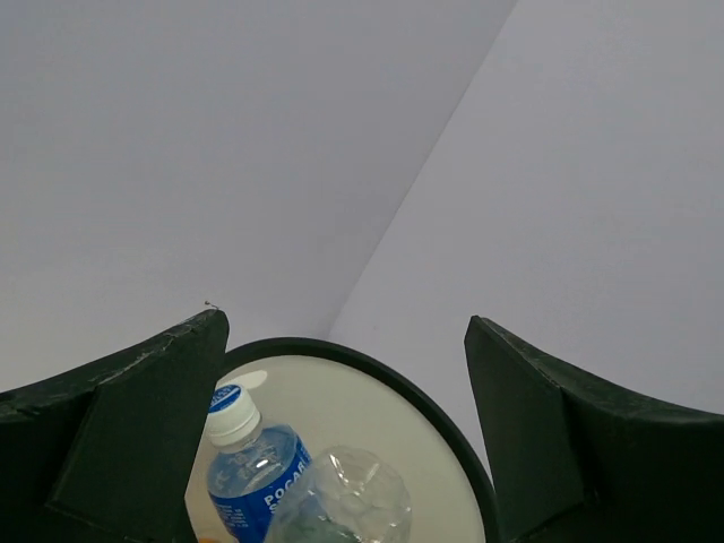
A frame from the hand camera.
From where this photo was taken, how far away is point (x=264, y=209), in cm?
43.7

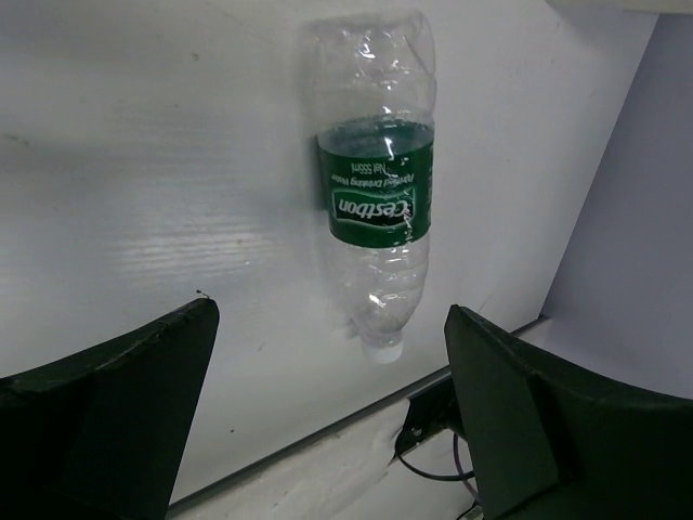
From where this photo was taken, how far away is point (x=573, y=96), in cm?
46.1

